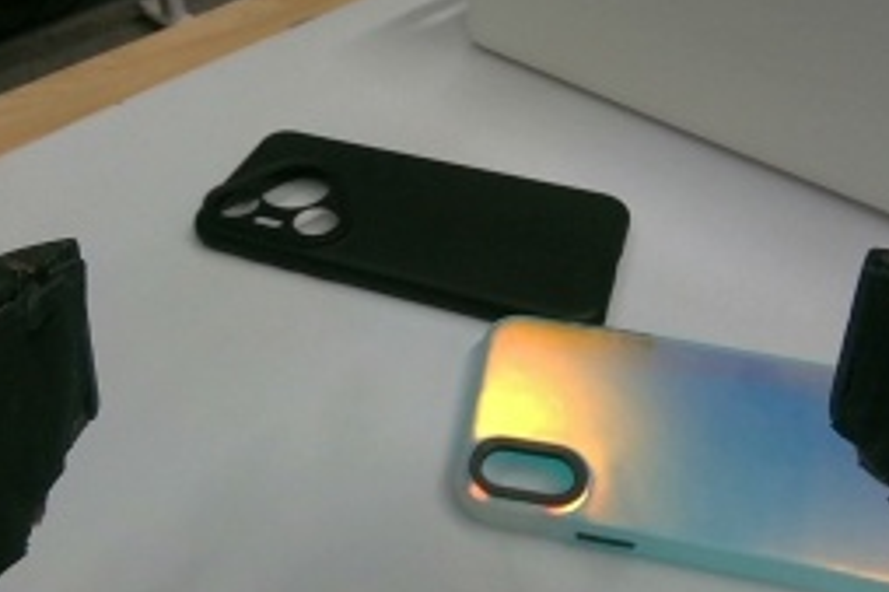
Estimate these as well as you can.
how long the black case near (421, 225) in real life
[A] 286 mm [B] 92 mm [C] 162 mm
=> C
What's the depth of the black case near (421, 225) in this frame?
[A] 102 mm [B] 507 mm [C] 297 mm [D] 174 mm
=> C
How long would a straight line from the black case near (421, 225) to the iridescent case near (719, 464) be?
[A] 63 mm [B] 135 mm
=> B
